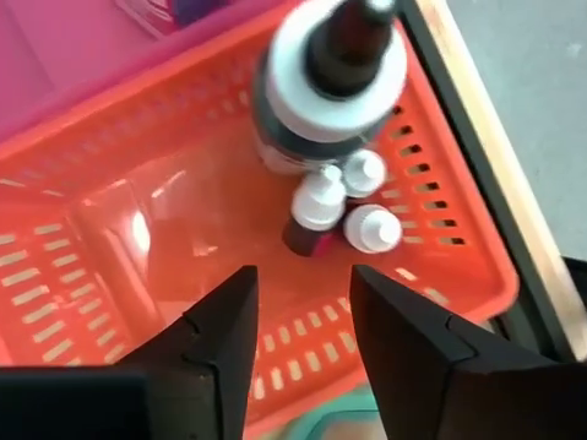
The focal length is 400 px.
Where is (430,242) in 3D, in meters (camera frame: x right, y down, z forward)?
(0.052, 0.008, 0.153)

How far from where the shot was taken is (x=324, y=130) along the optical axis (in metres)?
0.083

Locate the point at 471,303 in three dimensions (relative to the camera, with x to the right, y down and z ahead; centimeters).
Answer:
(5.8, 2.7, 13.3)

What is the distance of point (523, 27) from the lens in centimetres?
103.3

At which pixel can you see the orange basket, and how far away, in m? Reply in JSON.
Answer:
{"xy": [69, 282], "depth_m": 0.151}

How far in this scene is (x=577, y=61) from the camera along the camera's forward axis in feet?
3.446

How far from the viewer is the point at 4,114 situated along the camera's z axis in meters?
0.164

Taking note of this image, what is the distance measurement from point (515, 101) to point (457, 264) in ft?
3.520

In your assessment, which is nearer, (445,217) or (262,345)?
(445,217)

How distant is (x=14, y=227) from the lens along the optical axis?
0.134 metres

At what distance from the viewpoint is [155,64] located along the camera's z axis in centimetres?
11.0

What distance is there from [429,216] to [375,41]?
0.095 metres

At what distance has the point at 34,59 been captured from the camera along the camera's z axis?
164mm

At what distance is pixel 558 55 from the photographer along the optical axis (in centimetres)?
104.5

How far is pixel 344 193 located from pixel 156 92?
68 millimetres

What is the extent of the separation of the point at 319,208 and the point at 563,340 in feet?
0.410

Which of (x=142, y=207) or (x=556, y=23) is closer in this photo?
(x=142, y=207)

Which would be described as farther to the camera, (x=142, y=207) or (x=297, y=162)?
(x=142, y=207)

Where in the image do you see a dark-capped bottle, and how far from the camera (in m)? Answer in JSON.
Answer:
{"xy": [329, 80], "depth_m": 0.074}
